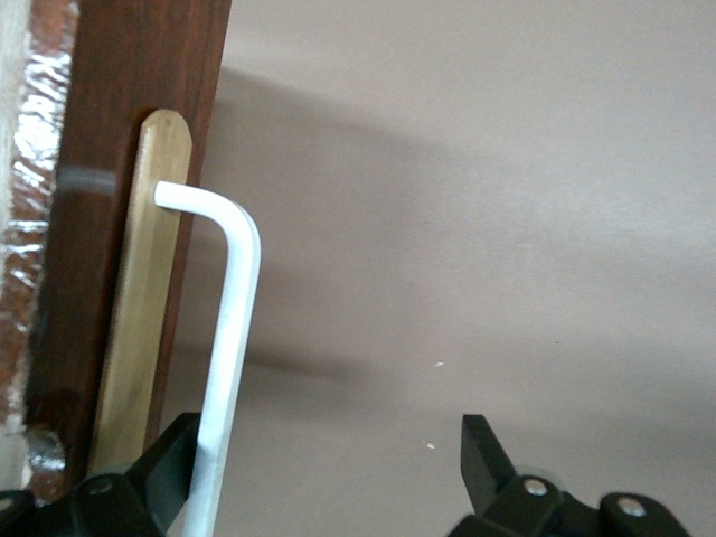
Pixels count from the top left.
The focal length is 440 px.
Left or right of the gripper: the handle near <229, 336>?
Left
Work out how far the handle near <229, 336> is from the camera's viewpoint.
0.128 m
